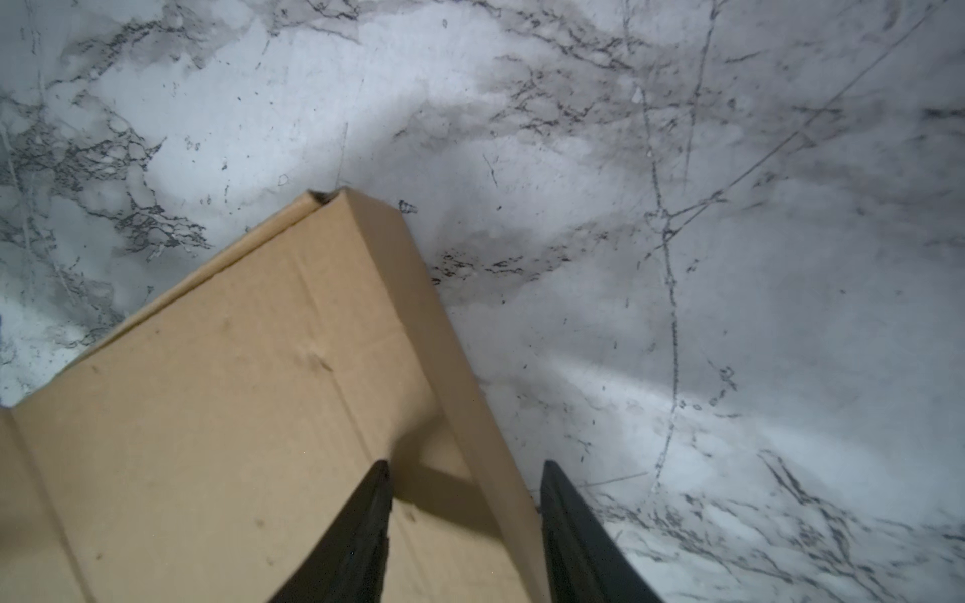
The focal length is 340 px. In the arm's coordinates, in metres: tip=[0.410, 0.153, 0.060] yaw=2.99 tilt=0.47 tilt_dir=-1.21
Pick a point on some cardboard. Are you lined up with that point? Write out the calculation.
Cardboard: at (189, 455)
Where the gripper would land: (472, 485)
Gap right in the picture: about -0.101 m
Gap up in the picture: about -0.004 m
Picture right, in the arm's axes = (cos(yaw), sin(yaw)) = (cos(2.99), sin(2.99)) = (-0.989, 0.151)
Picture up, in the arm's axes = (-sin(yaw), cos(yaw)) = (-0.151, -0.989)
Move = gap right * picture right + gap up * picture up = -0.101 * (-0.989, 0.151) + (-0.004) * (-0.151, -0.989) = (0.100, -0.011) m
New position = tip + move = (0.410, 0.153) + (0.100, -0.011) = (0.510, 0.142) m
Length of the move = sqrt(0.100^2 + (-0.011)^2) = 0.101 m
Lined up (within 0.02 m)? 0.101 >= 0.02, so no
